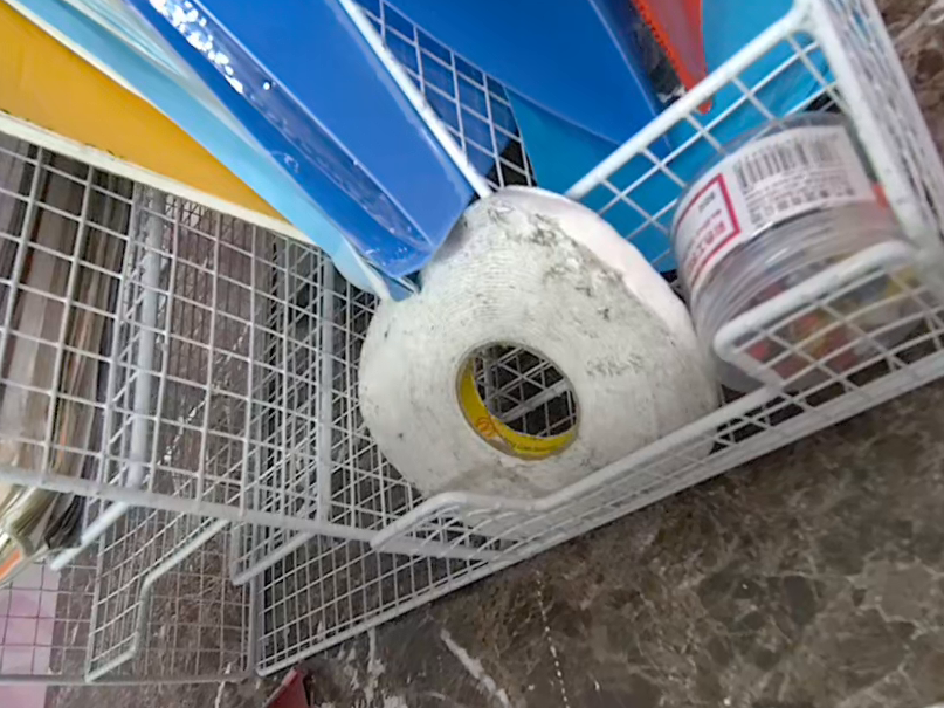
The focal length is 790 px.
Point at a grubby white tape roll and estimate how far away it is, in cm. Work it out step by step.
Position in the image: (593, 371)
Edges: (455, 230), (582, 476)
Apparent size = √((582 - 455)² + (476 - 230)²) = 277 px
Physical size ≈ 8.1 cm
Distance = focal length × physical size / apparent size = 790 × 8.1 / 277 = 23.1 cm
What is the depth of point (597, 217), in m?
0.205
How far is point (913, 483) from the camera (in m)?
0.212
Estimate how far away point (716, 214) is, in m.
0.198
